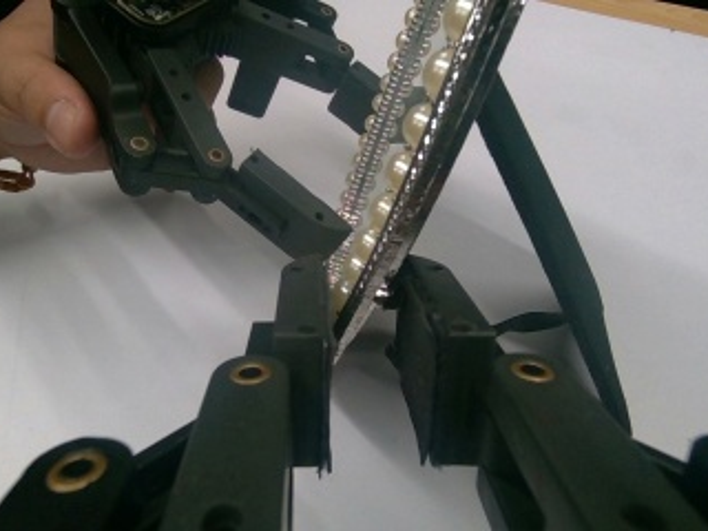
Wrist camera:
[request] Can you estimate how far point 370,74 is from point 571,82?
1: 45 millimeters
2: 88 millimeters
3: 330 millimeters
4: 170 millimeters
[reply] 4
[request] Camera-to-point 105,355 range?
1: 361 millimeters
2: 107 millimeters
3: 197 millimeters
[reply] 3
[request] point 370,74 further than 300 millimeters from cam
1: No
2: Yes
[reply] 1
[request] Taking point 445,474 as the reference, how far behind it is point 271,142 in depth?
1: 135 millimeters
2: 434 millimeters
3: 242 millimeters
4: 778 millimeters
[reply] 1
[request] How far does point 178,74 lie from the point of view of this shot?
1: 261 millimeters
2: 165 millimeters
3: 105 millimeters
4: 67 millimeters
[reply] 2
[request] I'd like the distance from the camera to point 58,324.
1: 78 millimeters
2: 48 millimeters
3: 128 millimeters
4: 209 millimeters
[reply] 4
